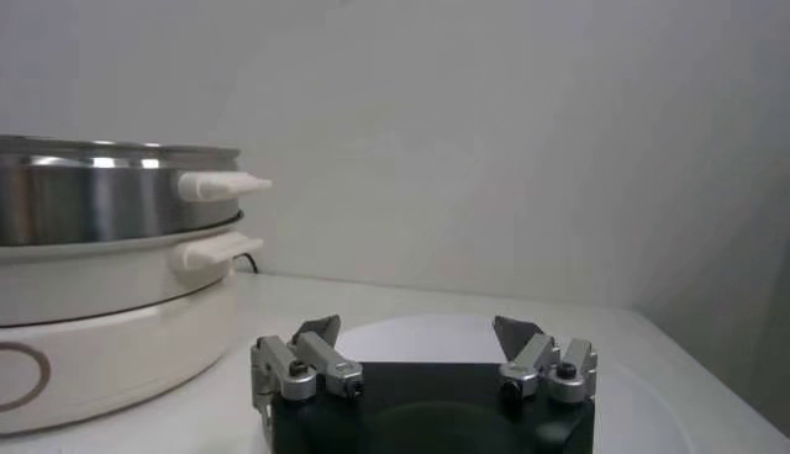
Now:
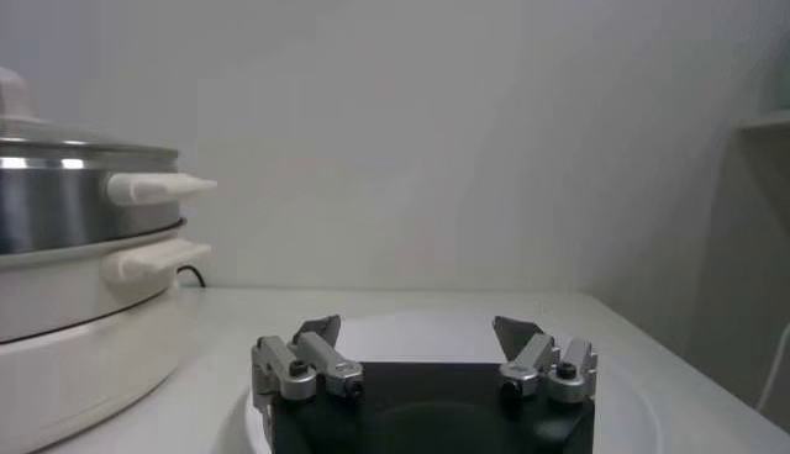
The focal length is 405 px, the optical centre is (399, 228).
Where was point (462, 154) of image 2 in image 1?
[513, 160]
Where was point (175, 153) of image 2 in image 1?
[236, 152]
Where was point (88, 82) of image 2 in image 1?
[166, 77]
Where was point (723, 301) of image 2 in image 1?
out of view
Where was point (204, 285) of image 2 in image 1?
[256, 271]
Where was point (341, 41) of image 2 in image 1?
[399, 43]
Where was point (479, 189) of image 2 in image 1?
[529, 196]
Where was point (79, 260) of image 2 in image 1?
[151, 250]
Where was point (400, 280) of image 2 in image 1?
[442, 282]
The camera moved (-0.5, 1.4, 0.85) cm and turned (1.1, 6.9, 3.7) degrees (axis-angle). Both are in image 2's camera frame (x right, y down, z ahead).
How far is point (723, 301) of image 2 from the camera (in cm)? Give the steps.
Same point in image 1: out of view, so can't triangulate
Depth by eye ~ 66.5 cm
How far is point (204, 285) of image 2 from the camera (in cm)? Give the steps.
Same point in image 1: (256, 271)
Lens distortion: small
With the camera's turn undone = (256, 271) rotated by (-1.1, -6.9, -3.7) degrees = (202, 293)
Disparity in y = 293 - 285 = 8 px, too small to triangulate
Depth by eye ~ 68.8 cm
